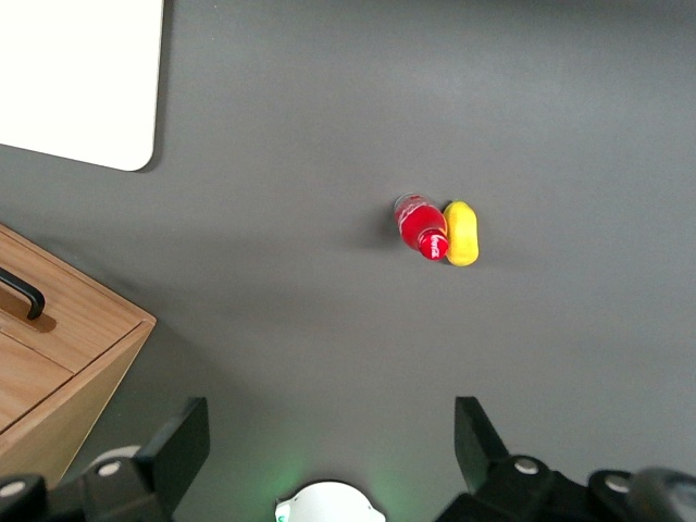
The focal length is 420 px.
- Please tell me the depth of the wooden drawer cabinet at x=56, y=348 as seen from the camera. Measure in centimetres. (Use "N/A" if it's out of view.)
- The wooden drawer cabinet at x=56, y=348 sits about 46.7 cm away.
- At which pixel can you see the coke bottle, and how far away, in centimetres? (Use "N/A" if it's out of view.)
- x=422, y=227, 41.8 cm
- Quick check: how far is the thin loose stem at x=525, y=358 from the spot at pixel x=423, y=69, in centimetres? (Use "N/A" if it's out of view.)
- N/A
